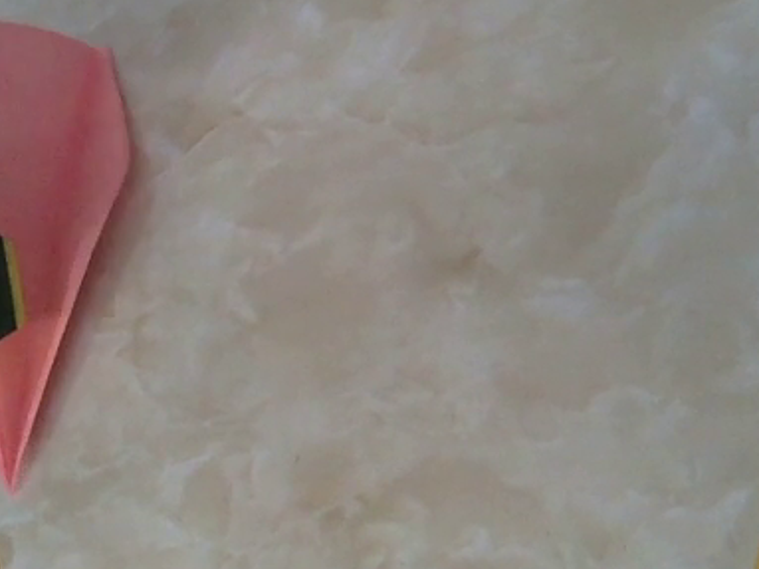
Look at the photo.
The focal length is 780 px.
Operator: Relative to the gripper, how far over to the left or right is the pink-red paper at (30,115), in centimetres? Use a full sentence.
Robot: The horizontal offset in the image from the tool tip to the pink-red paper at (30,115) is 15.0 centimetres left.
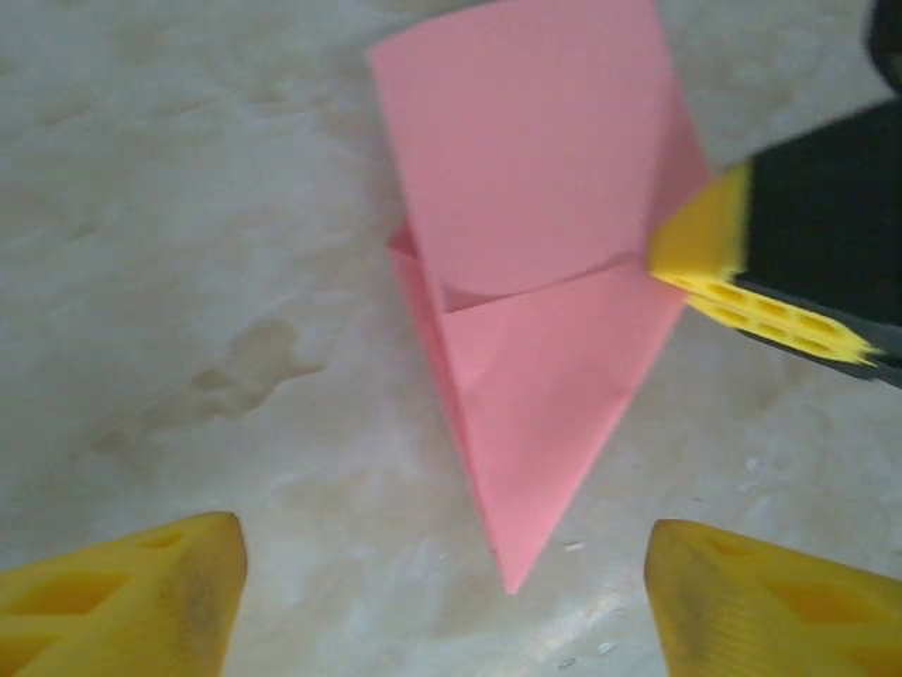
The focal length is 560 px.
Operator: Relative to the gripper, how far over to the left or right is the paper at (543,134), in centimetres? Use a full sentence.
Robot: The horizontal offset in the image from the tool tip to the paper at (543,134) is 3.3 centimetres right.
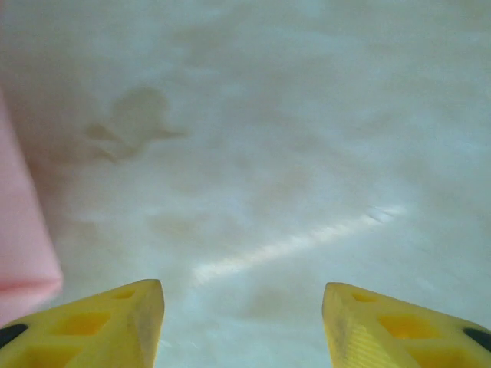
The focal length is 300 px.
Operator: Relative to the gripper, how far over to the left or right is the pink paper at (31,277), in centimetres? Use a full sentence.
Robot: The horizontal offset in the image from the tool tip to the pink paper at (31,277) is 10.8 centimetres left.
